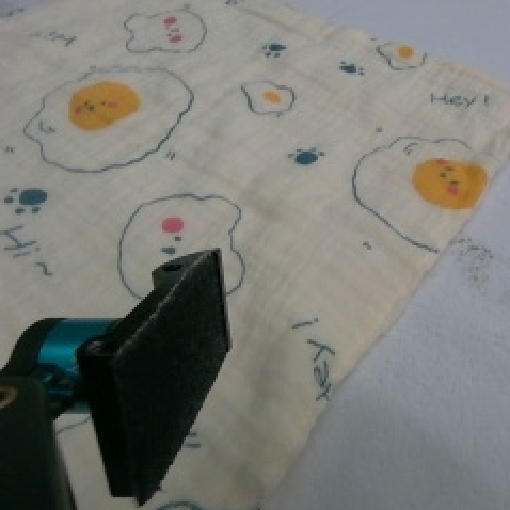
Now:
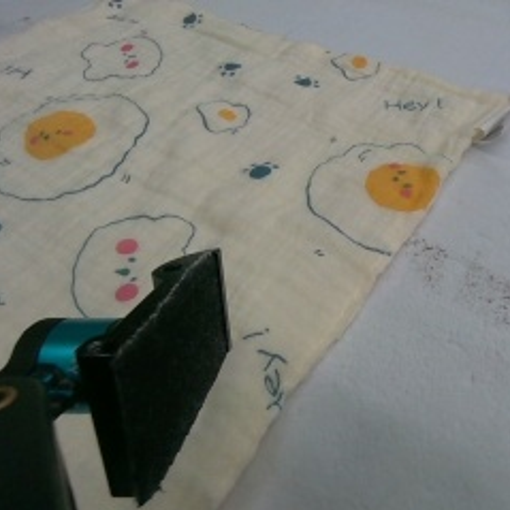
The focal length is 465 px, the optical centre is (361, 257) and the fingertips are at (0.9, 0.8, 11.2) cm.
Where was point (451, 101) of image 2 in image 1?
[498, 98]
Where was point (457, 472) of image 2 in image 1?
[502, 476]
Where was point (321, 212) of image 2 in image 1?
[368, 203]
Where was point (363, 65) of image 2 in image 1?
[409, 55]
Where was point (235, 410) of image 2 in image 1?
[286, 400]
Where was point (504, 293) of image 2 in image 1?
out of view
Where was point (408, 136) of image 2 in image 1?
[455, 132]
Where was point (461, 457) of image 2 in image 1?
[506, 462]
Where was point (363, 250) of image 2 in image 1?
[411, 246]
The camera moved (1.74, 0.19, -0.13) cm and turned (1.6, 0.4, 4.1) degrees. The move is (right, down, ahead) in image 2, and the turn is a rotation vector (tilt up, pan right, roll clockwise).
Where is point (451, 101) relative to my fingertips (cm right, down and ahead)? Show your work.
Match in image 1: (498, 98)
Lens distortion: small
With the camera's turn undone = (498, 98) rotated by (-1.6, -0.4, -4.1) degrees = (482, 104)
Disparity in x = 482 - 451 = 31 px
Pixels from centre = 482 - 361 = 121 px
Depth = (focal length * move right - pixels from centre * move ahead) / disparity = (465 * 1.74 - 121 * (-0.13)) / 31 = (809.1 - (-15.73)) / 31 = 824.83 / 31 = 26.6 cm
Right of the camera = (x - centre x) * depth / focal length = (451 - 361) * 26.6 / 465 = 5.1 cm
Down from the camera = (y - centre y) * depth / focal length = (101 - 257) * 26.6 / 465 = -8.9 cm
From the fingertips = (right, down, depth) - fingertips = (5.1, -8.9, 26.6) - (0.9, 0.8, 11.2) = (4.2, -9.7, 15.4) cm
Is that point where the fingertips would close? no
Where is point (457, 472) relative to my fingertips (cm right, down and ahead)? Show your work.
Match in image 1: (502, 476)
Lens distortion: small
With the camera's turn undone = (502, 476) rotated by (-1.6, -0.4, -4.1) degrees = (516, 481)
Disparity in x = 516 - 457 = 59 px
Pixels from centre = 516 - 361 = 155 px
Depth = (focal length * move right - pixels from centre * move ahead) / disparity = (465 * 1.74 - 155 * (-0.13)) / 59 = (809.1 - (-20.15)) / 59 = 829.25 / 59 = 14.1 cm
Right of the camera = (x - centre x) * depth / focal length = (457 - 361) * 14.1 / 465 = 2.9 cm
Down from the camera = (y - centre y) * depth / focal length = (472 - 257) * 14.1 / 465 = 6.5 cm
From the fingertips = (right, down, depth) - fingertips = (2.9, 6.5, 14.1) - (0.9, 0.8, 11.2) = (2.0, 5.7, 2.9) cm
Is that point where the fingertips would close? no
